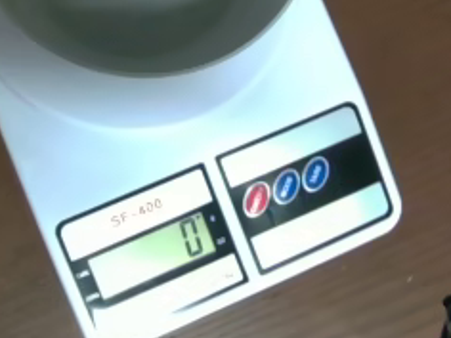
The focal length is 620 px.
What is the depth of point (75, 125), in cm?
25.6
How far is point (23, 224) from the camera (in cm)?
27.5
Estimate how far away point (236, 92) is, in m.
0.261
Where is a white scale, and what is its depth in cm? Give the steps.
Position in the image: (207, 174)
Edge pixels: (11, 152), (332, 24)
Span in pixels = sqrt((332 - 11)^2 + (152 - 24)^2) = 346 px
Actual span: about 15.0 cm
Depth = focal length * actual span / span in pixels = 620 * 15.0 / 346 = 26.9 cm
